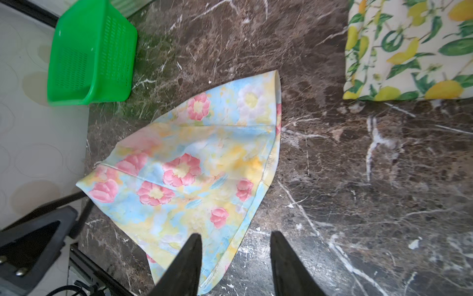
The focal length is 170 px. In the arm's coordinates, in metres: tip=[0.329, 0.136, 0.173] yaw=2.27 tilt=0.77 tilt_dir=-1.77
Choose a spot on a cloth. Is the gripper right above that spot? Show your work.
Cloth: at (181, 180)
Spot straight below the gripper: (294, 197)
Gap right in the picture: about -0.141 m
Gap up in the picture: about 0.022 m
Picture right, in the arm's axes = (cos(yaw), sin(yaw)) = (cos(2.27), sin(2.27)) = (-0.644, 0.765)
Picture up, in the arm's axes = (-sin(yaw), cos(yaw)) = (-0.765, -0.644)
Move = gap right * picture right + gap up * picture up = -0.141 * (-0.644, 0.765) + 0.022 * (-0.765, -0.644) = (0.074, -0.122) m
New position = tip + move = (0.329, 0.136) + (0.074, -0.122) = (0.403, 0.014) m
Length of the move = sqrt(0.074^2 + (-0.122)^2) = 0.143 m
Lined up (within 0.02 m)? 0.143 >= 0.02, so no
